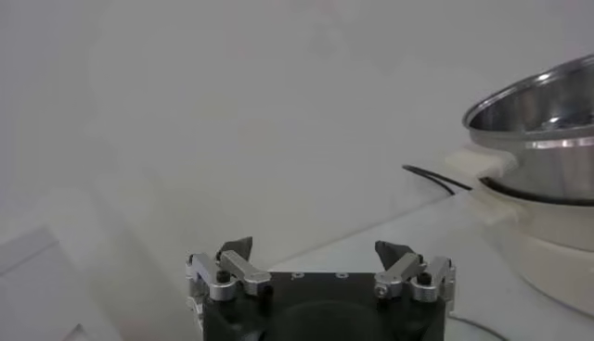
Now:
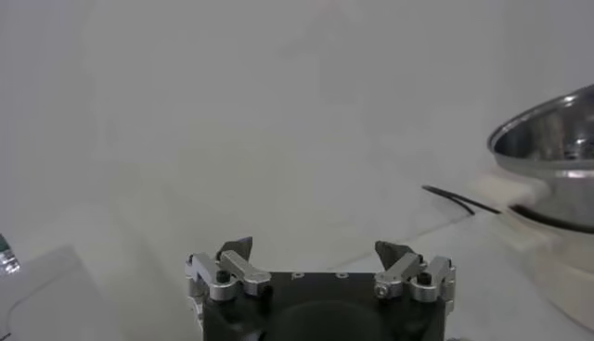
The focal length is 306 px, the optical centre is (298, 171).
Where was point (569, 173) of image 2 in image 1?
[538, 145]
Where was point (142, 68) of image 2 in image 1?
[117, 43]
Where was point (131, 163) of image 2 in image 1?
[108, 142]
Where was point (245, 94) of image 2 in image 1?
[224, 71]
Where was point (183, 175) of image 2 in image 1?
[162, 155]
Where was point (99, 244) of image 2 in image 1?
[78, 225]
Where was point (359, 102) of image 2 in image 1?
[341, 81]
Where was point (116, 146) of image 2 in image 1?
[92, 125]
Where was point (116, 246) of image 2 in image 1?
[95, 226]
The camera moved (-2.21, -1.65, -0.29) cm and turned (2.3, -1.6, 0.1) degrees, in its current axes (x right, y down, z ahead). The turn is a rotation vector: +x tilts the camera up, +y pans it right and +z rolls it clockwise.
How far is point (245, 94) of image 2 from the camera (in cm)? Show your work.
Same point in image 1: (224, 71)
Lens distortion: small
Without the rotation = (224, 71) rotated by (-2.3, 1.6, -0.1) degrees = (234, 85)
Disparity in x = 234 - 245 = -11 px
Pixels from centre = 234 - 298 = -64 px
Depth = (focal length * move right - pixels from centre * move ahead) / disparity = (306 * (-2.21) - (-64) * (-0.29)) / (-11) = (-676.26 - 18.56) / (-11) = -694.82 / (-11) = 63.2 cm
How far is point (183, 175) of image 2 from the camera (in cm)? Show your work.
Same point in image 1: (162, 155)
Lens distortion: small
Without the rotation = (162, 155) rotated by (-2.3, 1.6, -0.1) degrees = (172, 168)
Disparity in x = 172 - 183 = -11 px
Pixels from centre = 172 - 298 = -126 px
Depth = (focal length * move right - pixels from centre * move ahead) / disparity = (306 * (-2.21) - (-126) * (-0.29)) / (-11) = (-676.26 - 36.54) / (-11) = -712.8 / (-11) = 64.8 cm
